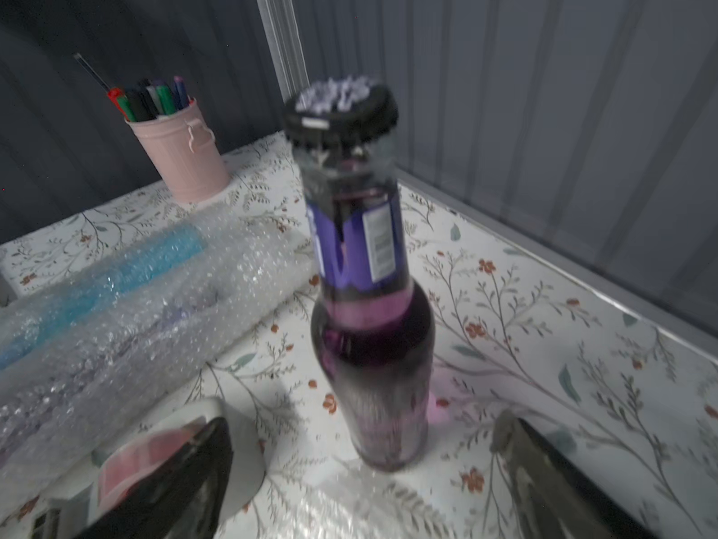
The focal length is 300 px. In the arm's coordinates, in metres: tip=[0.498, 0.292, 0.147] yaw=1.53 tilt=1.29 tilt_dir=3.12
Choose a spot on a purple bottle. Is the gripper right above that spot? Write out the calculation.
Purple bottle: pixel (373, 325)
Where the gripper would land: (389, 525)
Gap right in the picture ~ 0.001 m
Gap up in the picture ~ 0.026 m
Picture right, in the arm's axes = (cos(yaw), sin(yaw)) = (cos(1.53), sin(1.53)) = (0.041, 0.999)
Picture up, in the arm's axes = (-sin(yaw), cos(yaw)) = (-0.999, 0.041)
Move = gap right * picture right + gap up * picture up = 0.001 * (0.041, 0.999) + 0.026 * (-0.999, 0.041) = (-0.026, 0.002) m
Goal = tip + move = (0.498, 0.292) + (-0.026, 0.002) = (0.472, 0.294) m
Length of the move = sqrt((-0.026)**2 + 0.002**2) = 0.026 m
Lined up (within 0.02 m)? 0.026 >= 0.02, so no
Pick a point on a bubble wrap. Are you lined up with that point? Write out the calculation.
Bubble wrap: pixel (94, 372)
Where the gripper would land: (389, 525)
Gap right in the picture ~ -0.201 m
Gap up in the picture ~ 0.070 m
Picture right, in the arm's axes = (cos(yaw), sin(yaw)) = (cos(1.53), sin(1.53)) = (0.041, 0.999)
Picture up, in the arm's axes = (-sin(yaw), cos(yaw)) = (-0.999, 0.041)
Move = gap right * picture right + gap up * picture up = -0.201 * (0.041, 0.999) + 0.070 * (-0.999, 0.041) = (-0.078, -0.198) m
Goal = tip + move = (0.498, 0.292) + (-0.078, -0.198) = (0.420, 0.094) m
Length of the move = sqrt((-0.078)**2 + (-0.198)**2) = 0.213 m
Lined up (within 0.02 m)? 0.213 >= 0.02, so no
